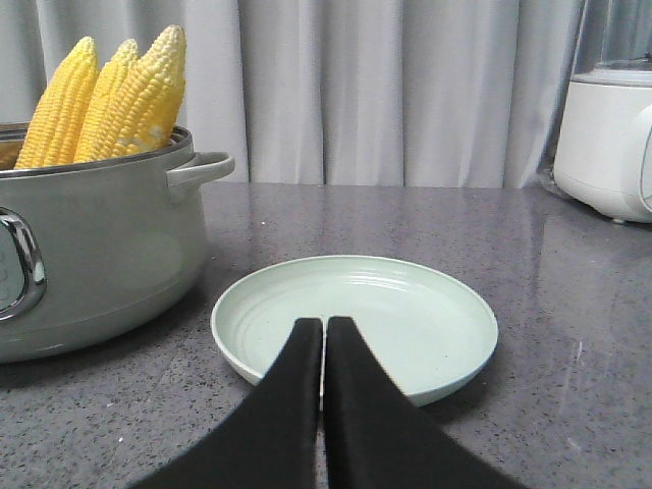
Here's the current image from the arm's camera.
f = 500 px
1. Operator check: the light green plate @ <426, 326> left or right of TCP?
Right
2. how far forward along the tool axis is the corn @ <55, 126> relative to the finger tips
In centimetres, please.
Roughly 34.4 centimeters
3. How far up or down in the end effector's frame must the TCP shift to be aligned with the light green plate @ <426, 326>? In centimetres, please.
Down by 13.3 centimeters
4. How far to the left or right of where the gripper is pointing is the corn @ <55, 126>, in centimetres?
Left by 23.3 centimeters
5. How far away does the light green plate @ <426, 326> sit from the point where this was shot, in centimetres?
Roughly 37.6 centimeters
